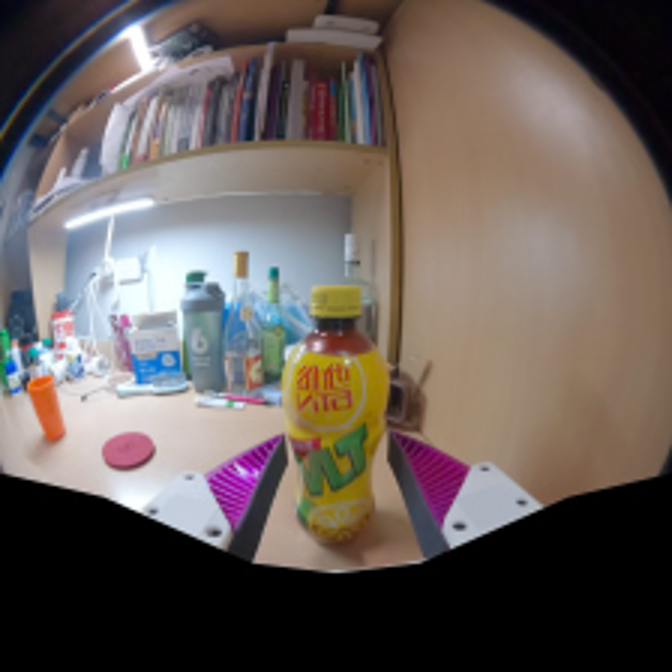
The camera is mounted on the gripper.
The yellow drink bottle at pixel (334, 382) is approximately 5.7 cm in width.
